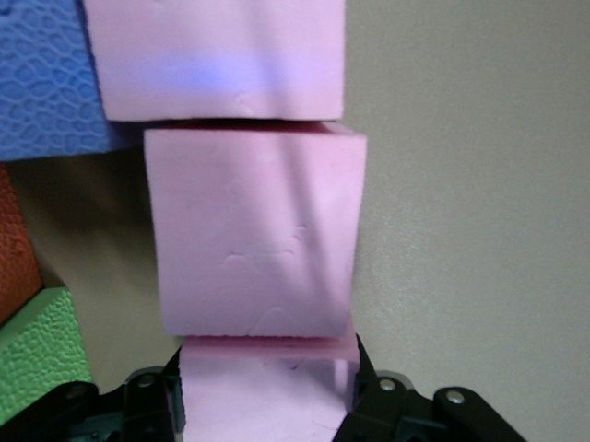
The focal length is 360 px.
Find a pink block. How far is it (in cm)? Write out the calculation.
Position in the image: (177, 59)
Opposite edges: (96, 60), (343, 60)
Apparent size = 343 - 96 = 247 px
Actual size ≈ 6.0 cm
Distance from the camera = focal length · actual size / apparent size = 360 · 6.0 / 247 = 8.7 cm
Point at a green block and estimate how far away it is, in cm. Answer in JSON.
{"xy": [41, 349], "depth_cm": 14.6}
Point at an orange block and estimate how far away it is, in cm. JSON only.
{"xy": [21, 281], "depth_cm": 15.3}
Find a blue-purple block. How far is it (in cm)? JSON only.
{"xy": [52, 115], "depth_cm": 8.9}
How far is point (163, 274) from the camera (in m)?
0.106
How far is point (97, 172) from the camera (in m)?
0.153
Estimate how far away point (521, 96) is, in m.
0.149
